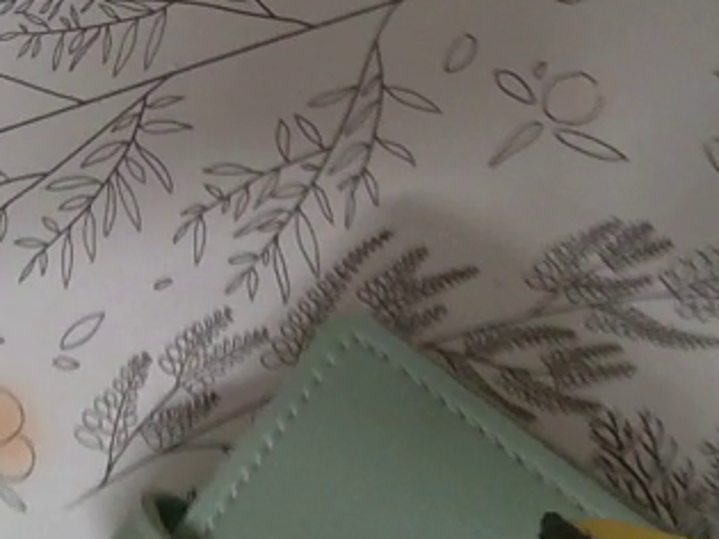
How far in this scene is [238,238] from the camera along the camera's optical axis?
0.143 meters

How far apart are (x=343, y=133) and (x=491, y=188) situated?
0.079ft

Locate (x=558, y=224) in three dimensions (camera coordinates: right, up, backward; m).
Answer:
(0.029, 0.007, -0.138)

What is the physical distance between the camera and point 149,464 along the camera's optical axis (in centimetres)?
14.5

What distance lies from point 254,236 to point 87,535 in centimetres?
5.8

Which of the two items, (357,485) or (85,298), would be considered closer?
(357,485)

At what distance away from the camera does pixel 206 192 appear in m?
0.143

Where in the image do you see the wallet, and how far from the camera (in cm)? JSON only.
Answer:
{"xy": [398, 526], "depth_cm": 12.2}

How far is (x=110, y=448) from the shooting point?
0.146 metres

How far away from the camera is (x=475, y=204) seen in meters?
0.139

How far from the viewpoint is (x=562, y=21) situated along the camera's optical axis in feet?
0.451

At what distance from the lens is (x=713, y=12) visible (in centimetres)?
13.6

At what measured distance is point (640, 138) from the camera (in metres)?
0.137

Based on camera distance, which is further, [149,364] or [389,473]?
[149,364]

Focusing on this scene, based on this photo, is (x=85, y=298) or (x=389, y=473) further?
(x=85, y=298)

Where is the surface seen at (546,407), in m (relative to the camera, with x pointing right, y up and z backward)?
(0.027, -0.020, -0.139)

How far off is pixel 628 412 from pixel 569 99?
47mm
